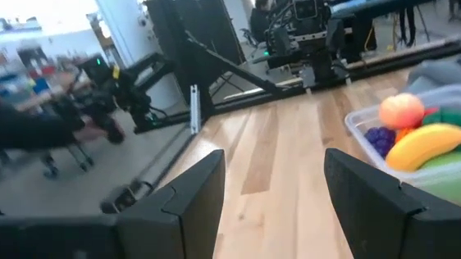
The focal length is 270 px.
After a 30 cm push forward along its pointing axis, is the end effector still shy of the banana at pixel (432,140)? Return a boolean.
false
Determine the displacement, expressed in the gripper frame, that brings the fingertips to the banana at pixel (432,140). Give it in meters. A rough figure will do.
right 0.18 m / down 0.07 m / forward 0.15 m
